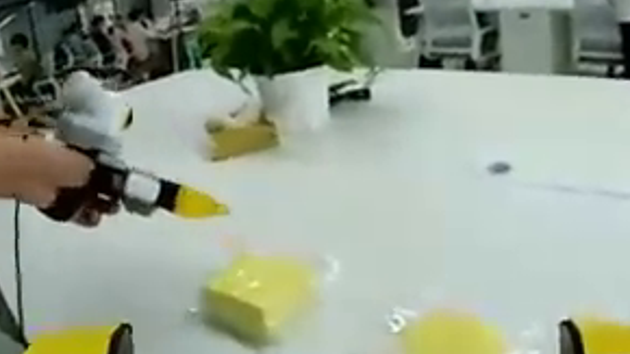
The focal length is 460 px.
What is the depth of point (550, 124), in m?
0.77
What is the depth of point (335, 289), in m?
0.44
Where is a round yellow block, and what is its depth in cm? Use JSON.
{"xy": [455, 352], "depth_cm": 28.5}
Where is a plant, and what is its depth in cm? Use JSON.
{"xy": [285, 27], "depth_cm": 81.0}
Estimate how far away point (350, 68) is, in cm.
89.4
